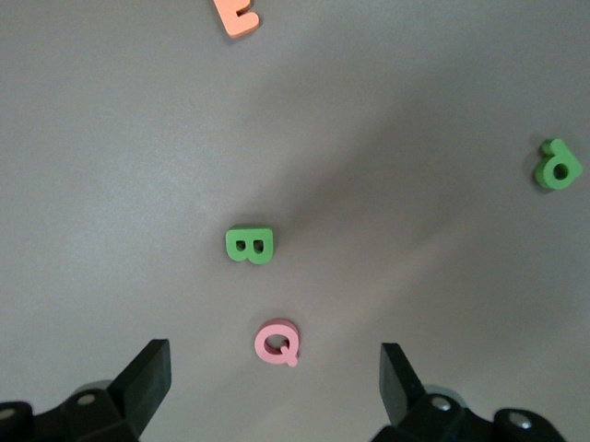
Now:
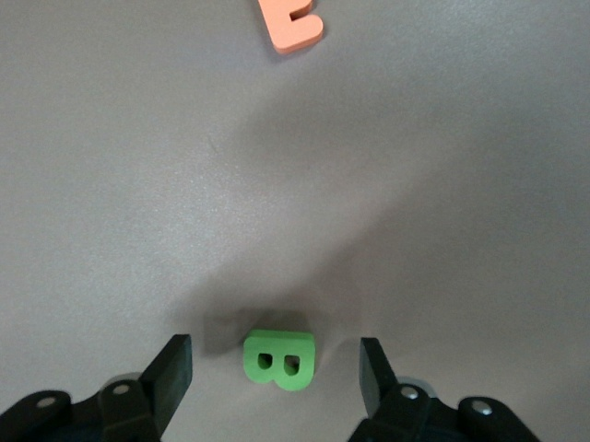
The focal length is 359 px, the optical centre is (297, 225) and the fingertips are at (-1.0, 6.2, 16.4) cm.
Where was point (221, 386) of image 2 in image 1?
[213, 266]
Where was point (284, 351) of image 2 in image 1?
[252, 237]
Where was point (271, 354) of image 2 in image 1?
[244, 240]
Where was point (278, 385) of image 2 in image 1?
[251, 261]
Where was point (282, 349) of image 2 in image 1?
[251, 236]
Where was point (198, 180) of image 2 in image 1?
[184, 128]
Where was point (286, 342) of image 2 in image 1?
[253, 231]
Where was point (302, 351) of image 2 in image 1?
[264, 236]
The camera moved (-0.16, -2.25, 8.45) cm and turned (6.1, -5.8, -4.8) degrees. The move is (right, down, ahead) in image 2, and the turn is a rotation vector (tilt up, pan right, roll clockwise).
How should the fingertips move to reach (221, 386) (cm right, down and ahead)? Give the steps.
In image 1: (213, 266)
Lens distortion: small
With the camera's turn undone = (213, 266) rotated by (-6.1, 5.8, 4.8) degrees = (245, 298)
Shift in y = 298 - 386 = -88 px
Pixels from centre = 298 - 225 = 73 px
Depth = (focal length × move down - pixels from centre × move ahead) / shift = (359 × (-2.25) - 73 × 8.45) / (-88) = (-807.75 - 616.85) / (-88) = -1424.6 / (-88) = 16.2 cm
Right of the camera = (x - centre x) × depth / focal length = (221 - 297) × 16.2 / 359 = -3.4 cm
Down from the camera = (y - centre y) × depth / focal length = (386 - 225) × 16.2 / 359 = 7.3 cm
From the fingertips = (right, down, depth) - fingertips = (-3.4, 7.3, 16.2) - (-1.0, 6.2, 16.4) = (-2.4, 1.1, -0.2) cm
Between the fingers? maybe
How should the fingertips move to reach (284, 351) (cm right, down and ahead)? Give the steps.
In image 1: (252, 237)
Lens distortion: small
With the camera's turn undone = (252, 237) rotated by (-6.1, 5.8, 4.8) degrees = (286, 273)
Shift in y = 273 - 351 = -78 px
Pixels from centre = 273 - 225 = 48 px
Depth = (focal length × move down - pixels from centre × move ahead) / shift = (359 × (-2.25) - 48 × 8.45) / (-78) = (-807.75 - 405.6) / (-78) = -1213.35 / (-78) = 15.6 cm
Right of the camera = (x - centre x) × depth / focal length = (284 - 297) × 15.6 / 359 = -0.6 cm
Down from the camera = (y - centre y) × depth / focal length = (351 - 225) × 15.6 / 359 = 5.5 cm
From the fingertips = (right, down, depth) - fingertips = (-0.6, 5.5, 15.6) - (-1.0, 6.2, 16.4) = (0.4, -0.7, -0.8) cm
Between the fingers? yes
